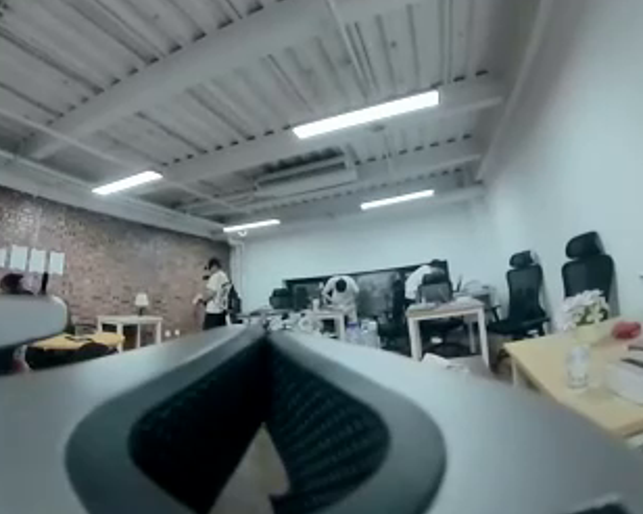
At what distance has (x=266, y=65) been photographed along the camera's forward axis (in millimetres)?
2353

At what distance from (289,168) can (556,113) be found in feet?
11.646

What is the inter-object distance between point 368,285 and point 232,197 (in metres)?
2.923

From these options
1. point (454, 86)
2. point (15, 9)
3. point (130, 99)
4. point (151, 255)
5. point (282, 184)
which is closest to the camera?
point (15, 9)

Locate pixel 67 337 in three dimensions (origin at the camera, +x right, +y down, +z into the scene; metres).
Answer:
(-2.044, 0.799, 2.190)

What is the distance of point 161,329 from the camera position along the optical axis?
549.0cm

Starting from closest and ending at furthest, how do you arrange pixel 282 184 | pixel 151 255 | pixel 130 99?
pixel 130 99 < pixel 282 184 < pixel 151 255

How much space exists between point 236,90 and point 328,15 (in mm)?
1393

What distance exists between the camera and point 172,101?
2.615m

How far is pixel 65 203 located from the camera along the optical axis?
12.225 feet

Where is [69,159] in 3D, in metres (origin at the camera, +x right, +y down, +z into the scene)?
(-3.480, -1.169, 3.382)

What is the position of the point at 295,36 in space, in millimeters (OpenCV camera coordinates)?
(-136, -1428, 1722)

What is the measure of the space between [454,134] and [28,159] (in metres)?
5.913

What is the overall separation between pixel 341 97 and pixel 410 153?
7.070 ft

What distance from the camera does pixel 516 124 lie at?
2951 mm

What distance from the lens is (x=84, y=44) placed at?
64.12 inches

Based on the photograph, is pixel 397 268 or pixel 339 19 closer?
pixel 339 19

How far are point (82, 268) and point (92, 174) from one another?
147.4 centimetres

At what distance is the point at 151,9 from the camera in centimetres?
150.3

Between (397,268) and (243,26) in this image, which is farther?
(397,268)

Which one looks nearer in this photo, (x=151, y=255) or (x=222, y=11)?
(x=222, y=11)

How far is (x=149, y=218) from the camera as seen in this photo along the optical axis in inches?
197.02

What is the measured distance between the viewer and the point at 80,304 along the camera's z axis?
12.984ft
